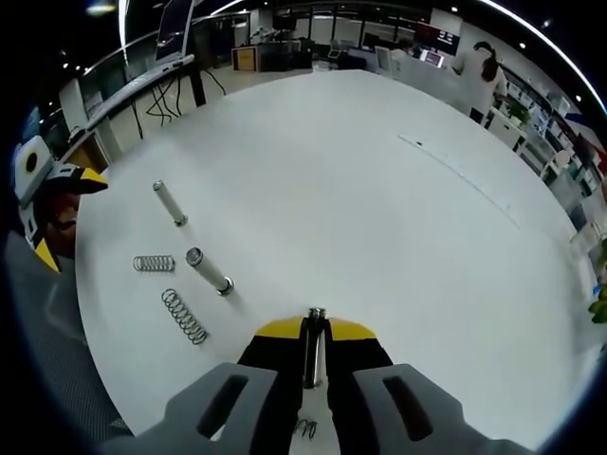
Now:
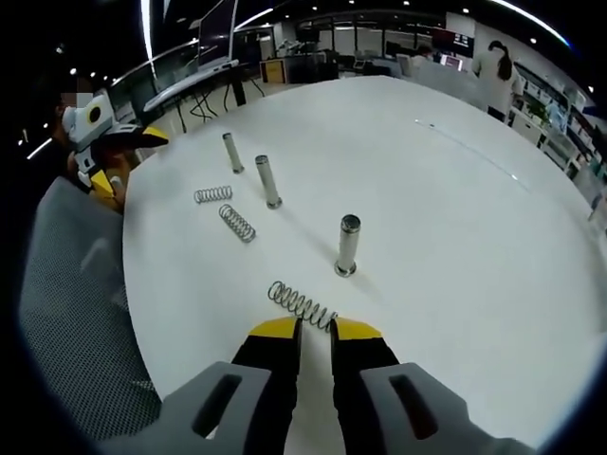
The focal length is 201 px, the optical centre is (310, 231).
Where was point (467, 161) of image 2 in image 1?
[458, 198]
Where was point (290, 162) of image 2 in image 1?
[243, 212]
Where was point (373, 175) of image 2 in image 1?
[348, 238]
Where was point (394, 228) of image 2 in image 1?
[370, 324]
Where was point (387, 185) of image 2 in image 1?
[366, 254]
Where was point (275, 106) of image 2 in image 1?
[234, 111]
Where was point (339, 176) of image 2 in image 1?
[304, 241]
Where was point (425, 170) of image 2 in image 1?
[413, 221]
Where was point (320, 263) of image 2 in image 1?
hidden
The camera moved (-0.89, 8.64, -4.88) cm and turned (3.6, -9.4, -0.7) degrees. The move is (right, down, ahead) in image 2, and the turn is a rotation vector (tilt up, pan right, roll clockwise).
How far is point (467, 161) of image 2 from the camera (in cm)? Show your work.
Same point in image 1: (458, 198)
Lens distortion: too large to triangulate
Depth by eye ≈ 24.7 cm
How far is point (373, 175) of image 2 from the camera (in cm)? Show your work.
Same point in image 1: (348, 238)
Lens distortion: small
With the camera's turn undone = (348, 238) rotated by (-3.6, 9.4, 0.7) degrees = (384, 252)
Shift in y = 252 - 175 = 77 px
Pixels from centre = 252 - 231 = 21 px
Depth = (focal length * move down - pixels from centre * move ahead) / shift = (201 * 8.64 - 21 * (-4.88)) / 77 = (1736.64 - (-102.48)) / 77 = 1839.12 / 77 = 23.9 cm
